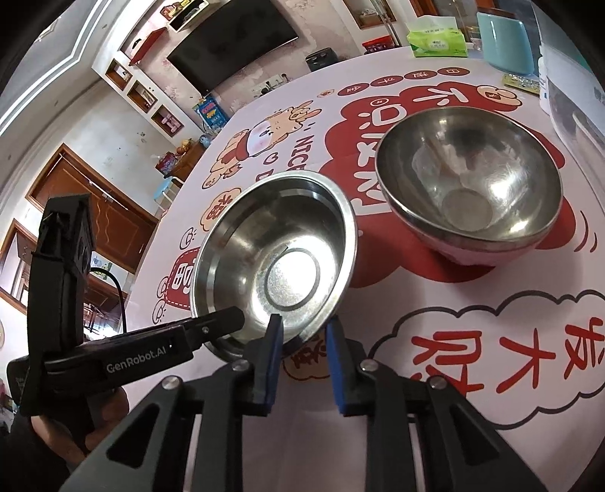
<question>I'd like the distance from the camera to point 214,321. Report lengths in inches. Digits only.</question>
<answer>5.8</answer>
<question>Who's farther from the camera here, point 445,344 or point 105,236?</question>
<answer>point 105,236</answer>
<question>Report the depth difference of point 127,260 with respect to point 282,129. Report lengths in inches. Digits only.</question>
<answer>89.0</answer>
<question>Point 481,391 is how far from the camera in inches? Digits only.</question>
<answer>3.6</answer>
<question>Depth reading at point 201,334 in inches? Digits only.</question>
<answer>5.3</answer>
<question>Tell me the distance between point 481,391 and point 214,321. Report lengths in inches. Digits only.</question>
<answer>7.1</answer>
